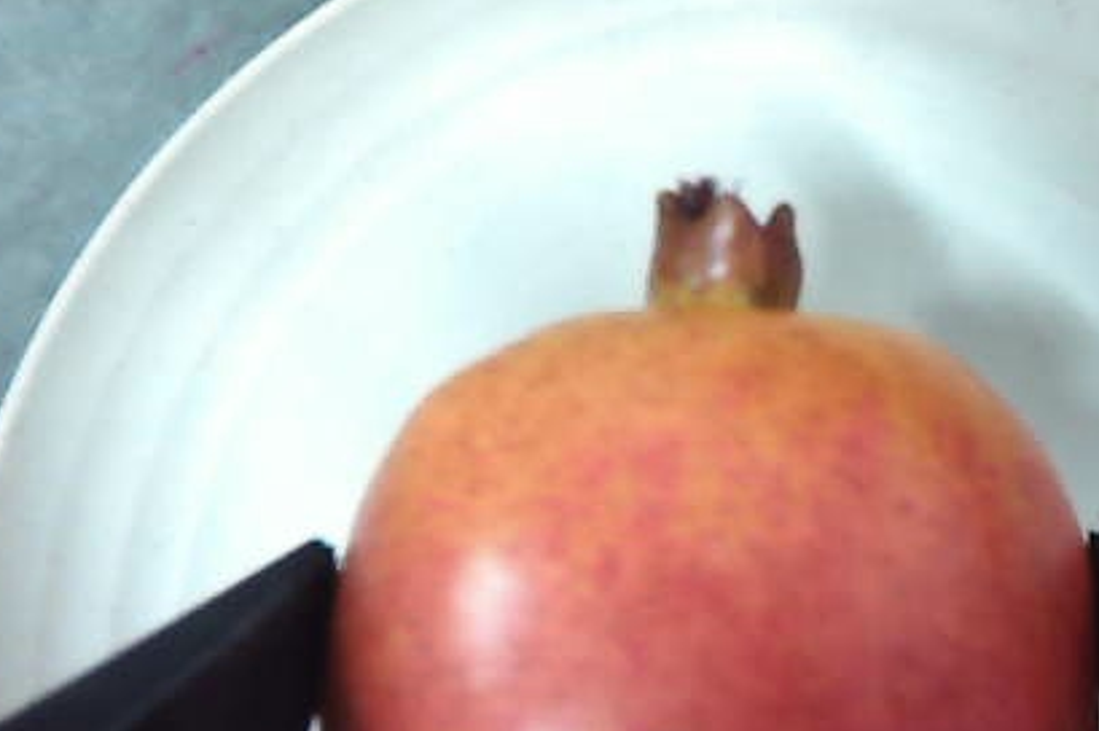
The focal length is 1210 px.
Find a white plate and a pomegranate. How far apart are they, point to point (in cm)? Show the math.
White plate: pixel (1057, 154), depth ≈ 16.5 cm
Pomegranate: pixel (710, 619), depth ≈ 9.1 cm
Gap across the image ≈ 6.4 cm
Depth gap = 16.5 - 9.1 = 7.4 cm
Straight-line distance = √(gap across the image² + depth gap²) = √(6.4² + 7.4²) = 9.8 cm
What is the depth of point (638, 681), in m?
0.09
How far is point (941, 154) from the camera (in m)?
0.17
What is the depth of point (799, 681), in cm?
9.0
